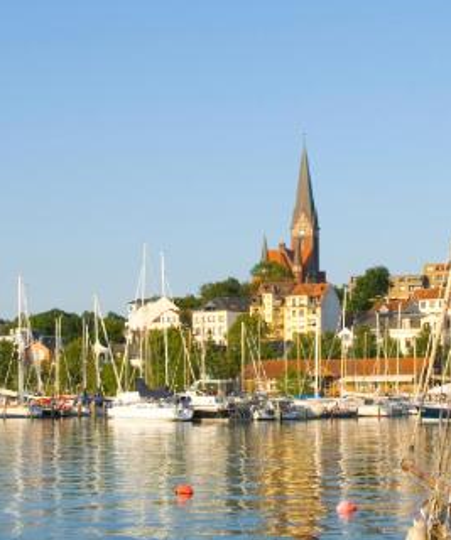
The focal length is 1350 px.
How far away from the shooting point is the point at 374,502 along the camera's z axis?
51975 mm

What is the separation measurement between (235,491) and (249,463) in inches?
686

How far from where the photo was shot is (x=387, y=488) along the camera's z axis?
57.6 metres

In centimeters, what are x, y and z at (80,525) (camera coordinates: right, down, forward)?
(-481, 847, 4526)

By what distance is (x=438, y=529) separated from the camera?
27326mm

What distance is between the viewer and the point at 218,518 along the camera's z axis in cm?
4729

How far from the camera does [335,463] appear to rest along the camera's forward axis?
73.4 m

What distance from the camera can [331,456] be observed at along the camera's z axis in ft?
261

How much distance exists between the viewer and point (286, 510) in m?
49.7

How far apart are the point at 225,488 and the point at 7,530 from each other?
16.3 m

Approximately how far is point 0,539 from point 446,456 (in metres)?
17.7

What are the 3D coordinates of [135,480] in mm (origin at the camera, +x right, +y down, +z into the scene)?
(-4163, 9788, 63495)

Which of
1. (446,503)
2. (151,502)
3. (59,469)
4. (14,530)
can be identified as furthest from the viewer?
(59,469)

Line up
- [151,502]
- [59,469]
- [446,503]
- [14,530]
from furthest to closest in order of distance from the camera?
1. [59,469]
2. [151,502]
3. [14,530]
4. [446,503]

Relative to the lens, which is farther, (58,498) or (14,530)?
(58,498)

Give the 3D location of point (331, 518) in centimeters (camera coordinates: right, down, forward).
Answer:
(364, 852, 4650)

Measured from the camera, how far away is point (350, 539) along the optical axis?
4127cm

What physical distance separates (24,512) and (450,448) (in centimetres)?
2335

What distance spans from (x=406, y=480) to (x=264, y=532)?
19.5 meters

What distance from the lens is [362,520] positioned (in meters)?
46.0

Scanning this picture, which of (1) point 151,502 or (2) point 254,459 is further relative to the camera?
(2) point 254,459

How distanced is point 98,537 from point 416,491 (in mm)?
17722
